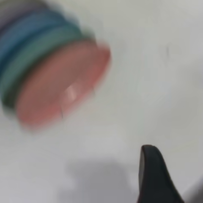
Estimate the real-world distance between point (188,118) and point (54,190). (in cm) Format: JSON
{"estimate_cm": 30.0}
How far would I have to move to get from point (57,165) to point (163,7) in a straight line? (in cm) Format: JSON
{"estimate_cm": 40.4}
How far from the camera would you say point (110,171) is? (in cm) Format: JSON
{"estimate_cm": 50.8}
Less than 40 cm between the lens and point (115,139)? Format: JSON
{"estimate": false}
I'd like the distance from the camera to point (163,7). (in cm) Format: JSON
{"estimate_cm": 57.5}
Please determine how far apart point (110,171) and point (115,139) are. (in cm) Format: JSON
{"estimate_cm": 6.4}
